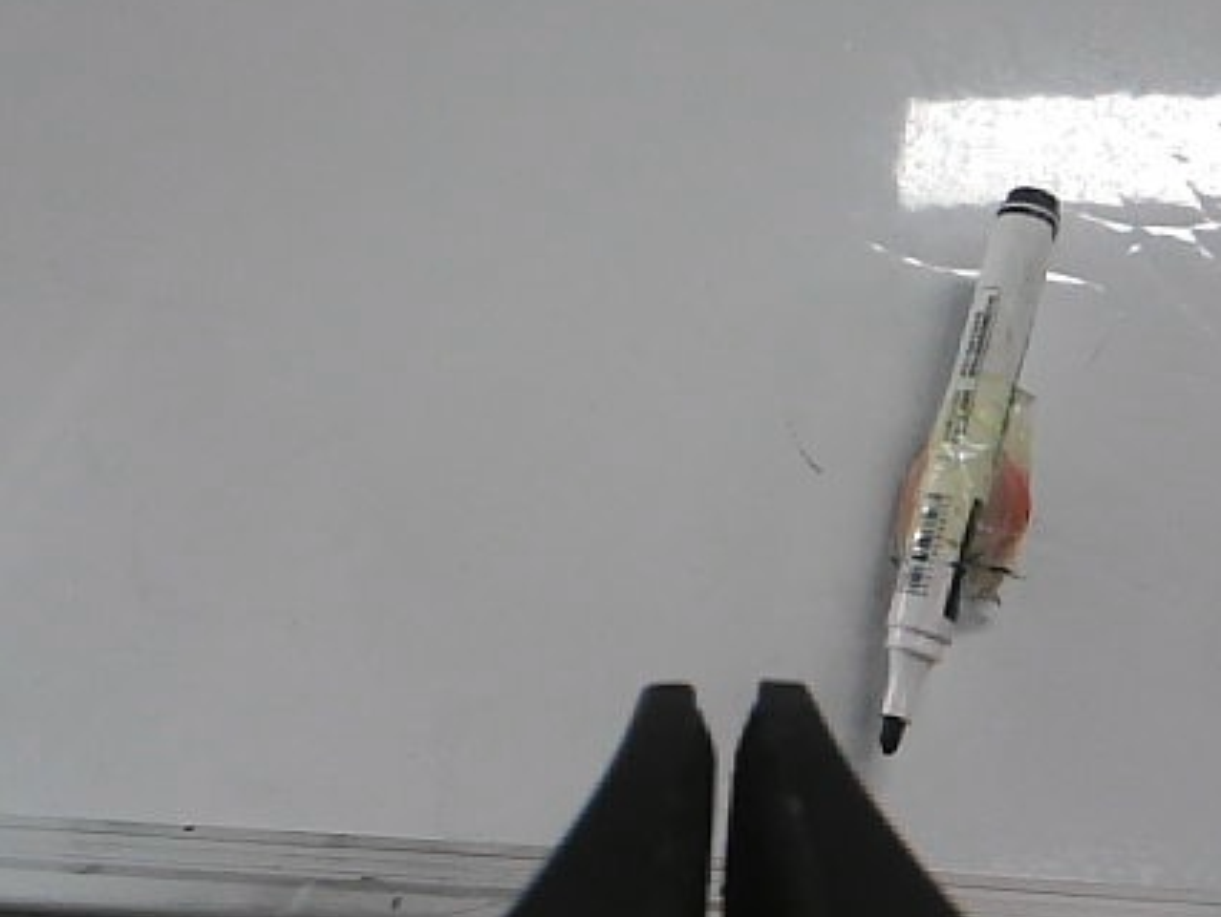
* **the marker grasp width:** 1.7 cm
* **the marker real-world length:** 13.3 cm
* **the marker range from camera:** 31.3 cm
